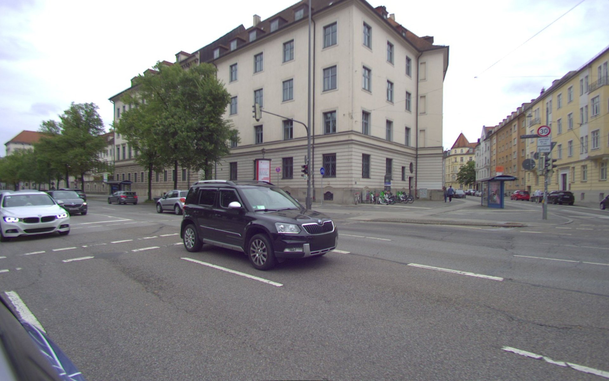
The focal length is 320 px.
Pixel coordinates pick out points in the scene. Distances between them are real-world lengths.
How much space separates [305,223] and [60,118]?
5955cm

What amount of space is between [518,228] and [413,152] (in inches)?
1104

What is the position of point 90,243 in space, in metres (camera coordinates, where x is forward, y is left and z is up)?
(8.88, 5.87, -1.48)

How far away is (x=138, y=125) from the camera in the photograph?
2785 centimetres

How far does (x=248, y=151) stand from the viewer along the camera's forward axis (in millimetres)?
38341

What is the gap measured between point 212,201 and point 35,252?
4.90 metres

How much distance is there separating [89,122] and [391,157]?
48.6 metres

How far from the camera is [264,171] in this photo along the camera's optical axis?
29.9 meters

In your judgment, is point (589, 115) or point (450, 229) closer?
point (450, 229)

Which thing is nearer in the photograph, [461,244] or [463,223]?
[461,244]

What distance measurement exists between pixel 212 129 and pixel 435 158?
26875mm

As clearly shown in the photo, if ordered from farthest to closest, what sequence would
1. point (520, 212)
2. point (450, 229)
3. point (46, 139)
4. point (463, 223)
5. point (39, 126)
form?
point (39, 126), point (46, 139), point (520, 212), point (463, 223), point (450, 229)

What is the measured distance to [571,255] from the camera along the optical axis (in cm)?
714

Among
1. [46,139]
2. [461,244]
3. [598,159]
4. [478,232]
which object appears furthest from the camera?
[46,139]

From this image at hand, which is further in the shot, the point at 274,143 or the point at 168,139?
the point at 274,143

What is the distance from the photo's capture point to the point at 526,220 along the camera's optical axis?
15592 millimetres

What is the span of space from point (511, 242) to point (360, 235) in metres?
4.26

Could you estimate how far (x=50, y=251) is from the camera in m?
7.79

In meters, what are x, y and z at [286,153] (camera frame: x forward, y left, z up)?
(34.02, 1.38, 3.79)

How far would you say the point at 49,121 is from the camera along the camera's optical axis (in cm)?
5587

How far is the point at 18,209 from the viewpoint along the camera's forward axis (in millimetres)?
10448

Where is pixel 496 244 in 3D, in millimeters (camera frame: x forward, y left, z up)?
(8737, -5422, -1475)

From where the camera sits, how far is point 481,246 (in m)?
8.38
